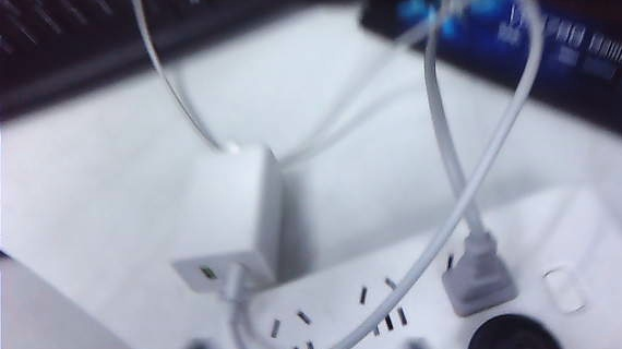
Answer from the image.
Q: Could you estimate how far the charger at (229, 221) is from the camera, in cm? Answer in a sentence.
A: The depth of the charger at (229, 221) is 24.2 cm.
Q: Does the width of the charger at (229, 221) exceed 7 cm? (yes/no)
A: no
